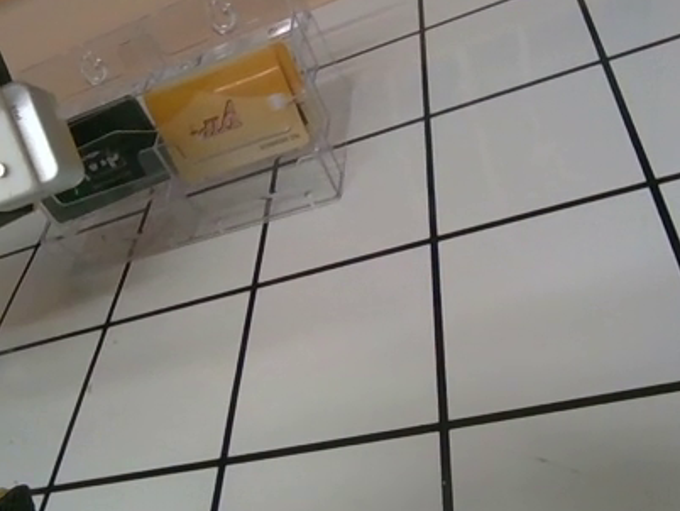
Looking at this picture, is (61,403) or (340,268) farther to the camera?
(61,403)

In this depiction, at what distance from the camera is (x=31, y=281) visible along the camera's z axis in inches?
18.06

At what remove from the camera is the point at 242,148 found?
0.385 m

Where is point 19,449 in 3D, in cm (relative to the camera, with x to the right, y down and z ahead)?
(-16.9, 10.2, 34.8)

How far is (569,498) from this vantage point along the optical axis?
0.712 feet

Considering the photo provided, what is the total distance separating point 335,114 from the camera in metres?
0.433

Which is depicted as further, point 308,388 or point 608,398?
point 308,388

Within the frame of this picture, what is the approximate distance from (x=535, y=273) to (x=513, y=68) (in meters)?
0.155

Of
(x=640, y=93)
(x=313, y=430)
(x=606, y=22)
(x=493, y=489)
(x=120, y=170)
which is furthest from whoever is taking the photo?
(x=120, y=170)

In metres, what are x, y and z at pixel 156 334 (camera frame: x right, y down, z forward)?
(-0.100, 0.043, 0.364)

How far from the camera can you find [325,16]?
0.536m

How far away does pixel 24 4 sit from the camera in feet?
1.998

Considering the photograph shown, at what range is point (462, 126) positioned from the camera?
370mm

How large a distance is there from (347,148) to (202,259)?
0.109 meters

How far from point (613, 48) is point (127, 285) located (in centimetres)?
30.9

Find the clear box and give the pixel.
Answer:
(210,117)

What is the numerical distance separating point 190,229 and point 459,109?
176 mm

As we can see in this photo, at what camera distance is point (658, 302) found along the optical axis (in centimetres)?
25.1
